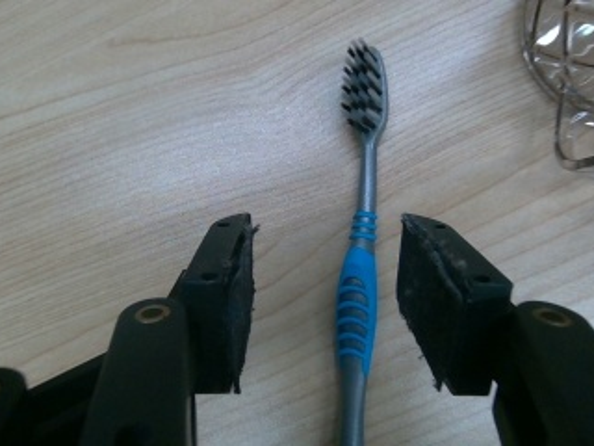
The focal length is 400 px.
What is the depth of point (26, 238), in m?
0.148
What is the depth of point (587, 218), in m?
0.131
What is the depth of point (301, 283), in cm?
13.7
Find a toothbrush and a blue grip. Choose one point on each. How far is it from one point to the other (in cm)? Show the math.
Toothbrush: pixel (364, 101), depth ≈ 12.7 cm
Blue grip: pixel (357, 290), depth ≈ 12.4 cm
Offset across the image ≈ 5.9 cm
Depth offset = 12.7 - 12.4 = 0.3 cm
Total distance = √(offset across the image² + depth offset²) = √(5.9² + 0.3²) = 5.9 cm
